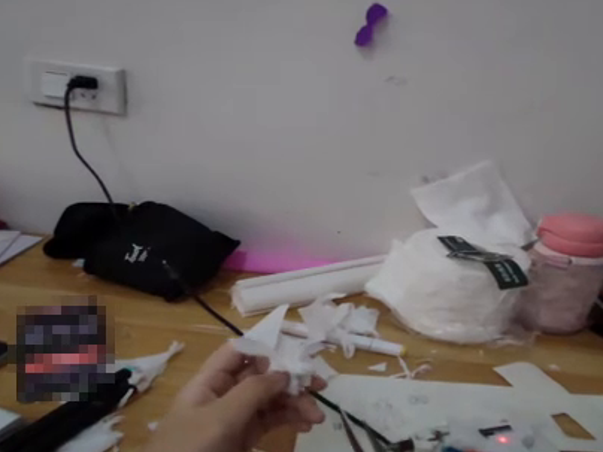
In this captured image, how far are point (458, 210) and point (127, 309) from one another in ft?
1.39

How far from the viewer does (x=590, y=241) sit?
1.602 feet

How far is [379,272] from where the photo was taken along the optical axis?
1.853ft

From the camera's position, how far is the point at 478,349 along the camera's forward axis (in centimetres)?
50.3

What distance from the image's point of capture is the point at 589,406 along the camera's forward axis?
1.404ft

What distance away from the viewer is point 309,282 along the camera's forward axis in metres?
0.56

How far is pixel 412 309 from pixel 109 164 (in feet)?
1.50

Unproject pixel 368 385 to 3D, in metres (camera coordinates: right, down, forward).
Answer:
(0.066, 0.198, 0.443)

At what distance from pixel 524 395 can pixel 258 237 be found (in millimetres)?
399

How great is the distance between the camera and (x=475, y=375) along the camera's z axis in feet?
1.53

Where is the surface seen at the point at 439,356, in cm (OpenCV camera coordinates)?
(14.8, 18.3, 49.1)

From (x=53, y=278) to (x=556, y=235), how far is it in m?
0.59

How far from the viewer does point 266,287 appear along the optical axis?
55.6 cm

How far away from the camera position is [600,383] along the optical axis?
0.46 metres

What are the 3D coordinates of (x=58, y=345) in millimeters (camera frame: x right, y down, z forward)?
(-242, 160, 513)

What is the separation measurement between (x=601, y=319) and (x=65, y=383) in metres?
0.60

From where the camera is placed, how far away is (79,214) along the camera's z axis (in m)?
0.59
